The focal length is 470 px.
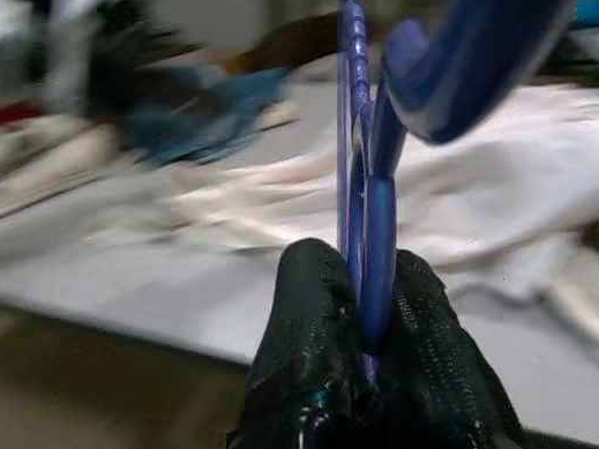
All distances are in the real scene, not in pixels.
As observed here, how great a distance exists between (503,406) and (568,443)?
0.183 meters

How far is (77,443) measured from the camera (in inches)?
35.64

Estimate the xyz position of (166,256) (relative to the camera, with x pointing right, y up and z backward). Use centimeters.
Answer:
(-10.2, -2.5, -36.5)

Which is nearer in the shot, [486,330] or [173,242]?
[486,330]

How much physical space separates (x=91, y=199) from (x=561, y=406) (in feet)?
1.449

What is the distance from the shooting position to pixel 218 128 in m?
0.606

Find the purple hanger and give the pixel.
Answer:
(366, 167)

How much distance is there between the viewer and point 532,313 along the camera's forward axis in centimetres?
26.6

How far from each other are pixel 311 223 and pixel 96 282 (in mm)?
162

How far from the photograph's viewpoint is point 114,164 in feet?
1.877

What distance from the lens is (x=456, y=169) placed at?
289mm

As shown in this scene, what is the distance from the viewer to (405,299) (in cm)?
7.3

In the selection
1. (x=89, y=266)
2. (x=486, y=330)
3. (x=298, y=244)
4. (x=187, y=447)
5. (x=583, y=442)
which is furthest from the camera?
(x=187, y=447)

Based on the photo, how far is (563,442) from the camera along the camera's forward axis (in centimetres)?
19.8

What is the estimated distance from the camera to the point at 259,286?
1.046 feet

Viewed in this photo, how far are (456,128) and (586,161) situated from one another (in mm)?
254

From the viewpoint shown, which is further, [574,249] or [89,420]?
[89,420]

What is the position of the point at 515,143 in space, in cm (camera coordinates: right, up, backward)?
(13.2, 4.9, -27.4)
